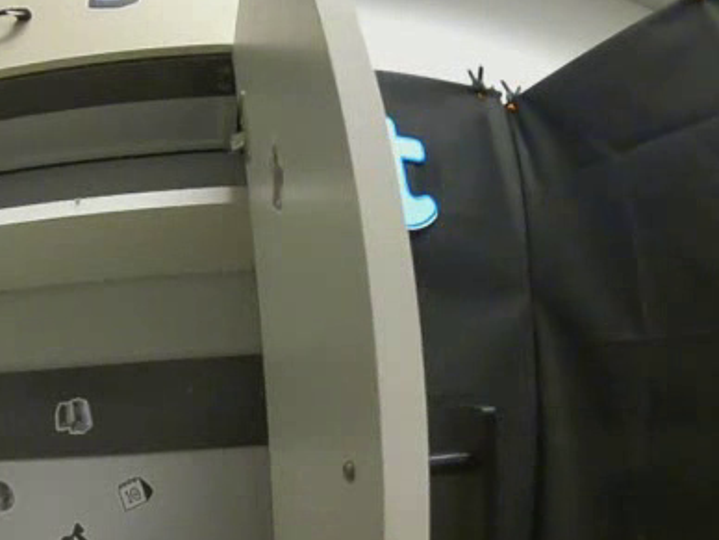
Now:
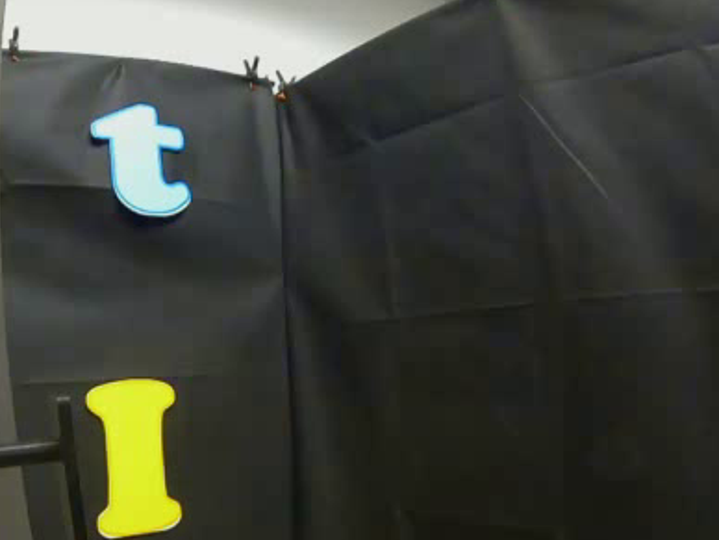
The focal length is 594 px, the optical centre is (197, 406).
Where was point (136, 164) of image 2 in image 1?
[381, 175]
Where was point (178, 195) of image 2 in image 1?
[425, 208]
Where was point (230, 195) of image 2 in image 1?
[474, 208]
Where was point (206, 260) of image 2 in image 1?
[454, 275]
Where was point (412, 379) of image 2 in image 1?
[663, 402]
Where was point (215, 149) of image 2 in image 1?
[455, 161]
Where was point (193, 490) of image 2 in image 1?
[439, 510]
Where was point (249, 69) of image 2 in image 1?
[474, 79]
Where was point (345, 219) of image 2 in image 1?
[592, 234]
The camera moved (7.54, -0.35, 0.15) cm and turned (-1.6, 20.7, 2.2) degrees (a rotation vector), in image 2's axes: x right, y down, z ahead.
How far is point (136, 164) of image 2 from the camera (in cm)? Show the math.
In image 1: (381, 175)
Lens distortion: too large to triangulate
Depth by eye ≈ 109.4 cm
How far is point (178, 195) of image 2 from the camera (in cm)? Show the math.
In image 1: (425, 208)
Lens distortion: too large to triangulate
Depth by eye ≈ 114.6 cm
